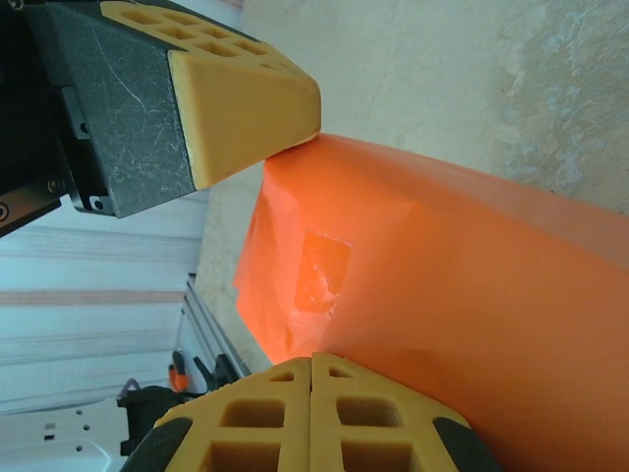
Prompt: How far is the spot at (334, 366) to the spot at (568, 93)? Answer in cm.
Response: 20.0

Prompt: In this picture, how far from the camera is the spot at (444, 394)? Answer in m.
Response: 0.070

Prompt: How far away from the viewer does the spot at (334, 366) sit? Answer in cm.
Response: 8.4

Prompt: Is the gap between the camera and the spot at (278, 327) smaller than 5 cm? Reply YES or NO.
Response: NO

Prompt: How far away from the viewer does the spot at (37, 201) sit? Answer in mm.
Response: 123

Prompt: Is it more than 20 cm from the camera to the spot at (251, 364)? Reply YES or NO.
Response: YES

